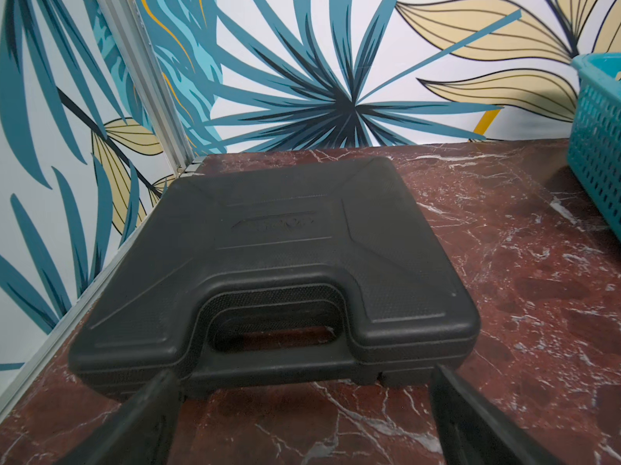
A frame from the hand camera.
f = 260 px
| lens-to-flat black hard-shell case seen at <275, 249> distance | 181 mm |
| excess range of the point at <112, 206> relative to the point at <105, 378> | 217 mm |
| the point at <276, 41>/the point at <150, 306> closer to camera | The point at <150, 306> |
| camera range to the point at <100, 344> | 143 mm |
